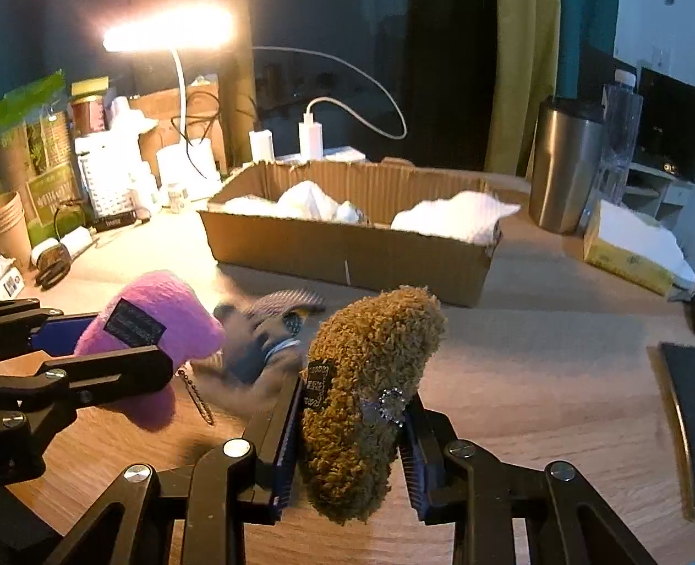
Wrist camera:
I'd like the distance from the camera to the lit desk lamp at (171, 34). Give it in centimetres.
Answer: 27.9 centimetres.
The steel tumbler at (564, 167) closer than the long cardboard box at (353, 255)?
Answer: No.
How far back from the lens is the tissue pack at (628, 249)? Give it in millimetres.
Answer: 265 millimetres.
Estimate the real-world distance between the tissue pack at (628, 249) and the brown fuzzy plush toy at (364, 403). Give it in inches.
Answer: 13.7 inches.
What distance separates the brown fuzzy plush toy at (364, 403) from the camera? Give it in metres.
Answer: 0.086 metres.
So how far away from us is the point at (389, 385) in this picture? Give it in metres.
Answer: 0.091 metres.
